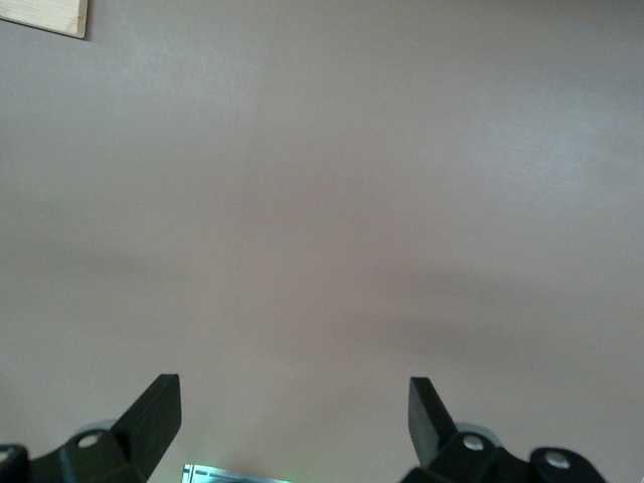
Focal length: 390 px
Determine whether the spot at pixel <468, 356> is positioned farther from the camera than the spot at pixel <497, 47>.
1. No
2. Yes
2

Determine whether the spot at pixel <35, 454> is positioned farther from the camera than the spot at pixel <517, 215>.
1. Yes
2. No
1

Checking: how far is the spot at pixel <148, 272> from my camera right now?
1. 4.8 inches
2. 10.4 inches
3. 22.8 inches
3

Work out how far the spot at pixel <515, 411> is from the spot at pixel <148, 272>.
1. 14.3 inches
2. 24.5 inches
3. 8.4 inches
2

